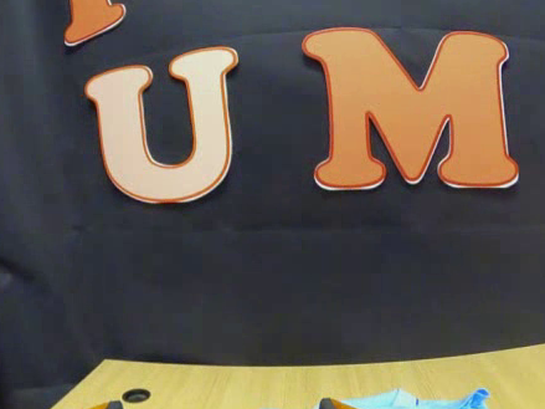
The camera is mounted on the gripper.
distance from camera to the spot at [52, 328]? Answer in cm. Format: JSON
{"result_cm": 74.0}
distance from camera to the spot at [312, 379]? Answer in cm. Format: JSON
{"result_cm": 70.9}
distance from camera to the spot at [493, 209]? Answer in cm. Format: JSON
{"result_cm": 65.8}
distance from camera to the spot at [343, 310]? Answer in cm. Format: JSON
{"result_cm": 72.9}
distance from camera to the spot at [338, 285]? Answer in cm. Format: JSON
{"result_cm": 72.4}
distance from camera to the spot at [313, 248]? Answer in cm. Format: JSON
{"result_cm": 72.1}
